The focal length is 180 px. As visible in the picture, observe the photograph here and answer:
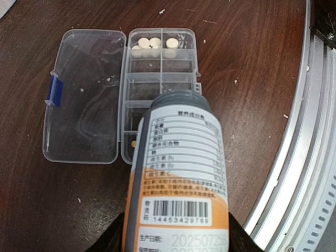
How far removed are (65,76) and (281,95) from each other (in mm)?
231

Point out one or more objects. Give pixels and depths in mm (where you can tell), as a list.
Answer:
- grey-necked amber bottle (178,173): 70 mm
- clear organiser box (160,78)
- clear lid (84,94)

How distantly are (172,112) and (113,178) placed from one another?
9.8 cm

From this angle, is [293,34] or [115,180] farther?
[293,34]

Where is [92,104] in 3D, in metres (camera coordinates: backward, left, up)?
(-0.157, 0.077, 0.026)

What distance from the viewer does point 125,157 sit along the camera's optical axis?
143mm

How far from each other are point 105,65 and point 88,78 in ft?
0.074

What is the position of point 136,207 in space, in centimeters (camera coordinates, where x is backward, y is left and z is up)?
(-6.7, 1.5, -3.1)

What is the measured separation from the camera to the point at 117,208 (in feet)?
0.483

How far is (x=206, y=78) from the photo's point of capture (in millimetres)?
166

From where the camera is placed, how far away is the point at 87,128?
0.154 metres

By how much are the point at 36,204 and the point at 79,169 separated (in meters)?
0.076

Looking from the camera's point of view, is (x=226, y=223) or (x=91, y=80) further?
(x=91, y=80)

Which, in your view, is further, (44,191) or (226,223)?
(44,191)

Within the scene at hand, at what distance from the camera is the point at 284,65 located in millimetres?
174

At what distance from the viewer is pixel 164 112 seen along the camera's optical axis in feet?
0.292

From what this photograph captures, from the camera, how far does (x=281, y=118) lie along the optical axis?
0.541 feet

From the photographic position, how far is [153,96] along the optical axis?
15.5 cm
